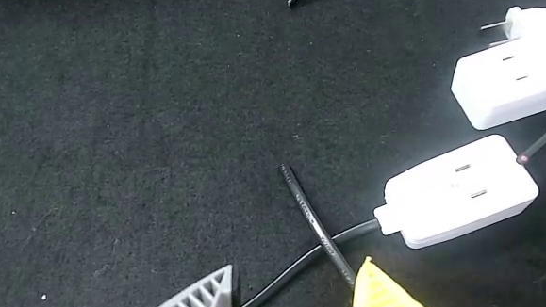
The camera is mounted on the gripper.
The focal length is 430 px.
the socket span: 6cm
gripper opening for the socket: 3cm
